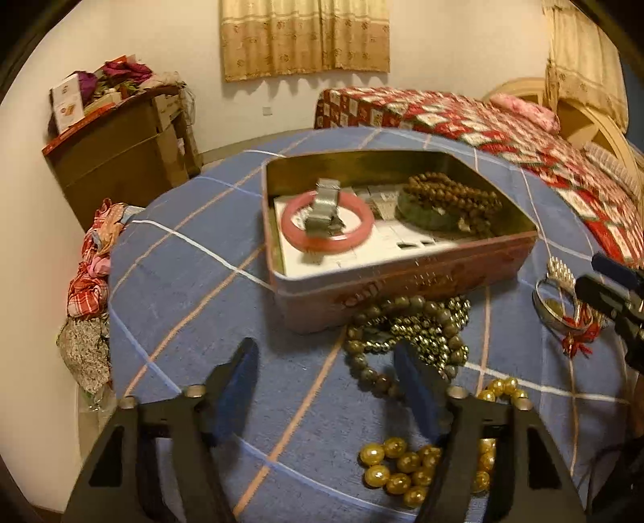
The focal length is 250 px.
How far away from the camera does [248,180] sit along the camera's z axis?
0.263 meters

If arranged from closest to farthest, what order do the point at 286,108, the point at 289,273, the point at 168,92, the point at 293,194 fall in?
the point at 289,273, the point at 293,194, the point at 168,92, the point at 286,108

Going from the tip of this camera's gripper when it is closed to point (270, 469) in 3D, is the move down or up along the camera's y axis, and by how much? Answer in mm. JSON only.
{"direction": "down", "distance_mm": 52}

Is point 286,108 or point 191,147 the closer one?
point 191,147

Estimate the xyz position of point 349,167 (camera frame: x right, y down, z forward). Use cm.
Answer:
(2.5, -10.9, 22.7)

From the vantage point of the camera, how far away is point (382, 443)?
96 mm

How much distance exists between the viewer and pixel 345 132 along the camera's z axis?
371mm

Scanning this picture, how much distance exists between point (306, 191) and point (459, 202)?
0.145 metres

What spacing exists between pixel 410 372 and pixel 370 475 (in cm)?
5.0

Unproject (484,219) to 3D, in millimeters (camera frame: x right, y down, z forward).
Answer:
(133, -48, 171)

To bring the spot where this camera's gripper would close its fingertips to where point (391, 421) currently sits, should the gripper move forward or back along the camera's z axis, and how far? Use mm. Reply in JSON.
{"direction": "back", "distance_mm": 26}

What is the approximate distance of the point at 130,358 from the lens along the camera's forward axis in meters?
0.115

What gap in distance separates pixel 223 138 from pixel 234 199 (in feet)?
6.881

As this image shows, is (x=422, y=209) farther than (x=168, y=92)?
No

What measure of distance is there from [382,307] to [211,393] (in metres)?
0.095

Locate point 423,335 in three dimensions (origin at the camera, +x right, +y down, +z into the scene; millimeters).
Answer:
(55, 33, 128)

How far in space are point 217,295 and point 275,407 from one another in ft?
0.278

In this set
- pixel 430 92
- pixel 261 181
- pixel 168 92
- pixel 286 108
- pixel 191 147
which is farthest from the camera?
pixel 286 108

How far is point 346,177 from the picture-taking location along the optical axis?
236 mm

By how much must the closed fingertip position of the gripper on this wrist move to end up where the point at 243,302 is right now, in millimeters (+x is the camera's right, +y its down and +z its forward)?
(-52, -18, 24)

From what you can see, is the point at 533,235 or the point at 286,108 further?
the point at 286,108

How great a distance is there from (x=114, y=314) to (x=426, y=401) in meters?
0.206

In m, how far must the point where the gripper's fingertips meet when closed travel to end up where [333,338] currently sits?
0.010

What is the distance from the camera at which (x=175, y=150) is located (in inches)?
37.41

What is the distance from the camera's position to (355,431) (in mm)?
101

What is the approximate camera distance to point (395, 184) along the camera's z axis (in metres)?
0.252

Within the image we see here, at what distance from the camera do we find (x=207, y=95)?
1446 millimetres
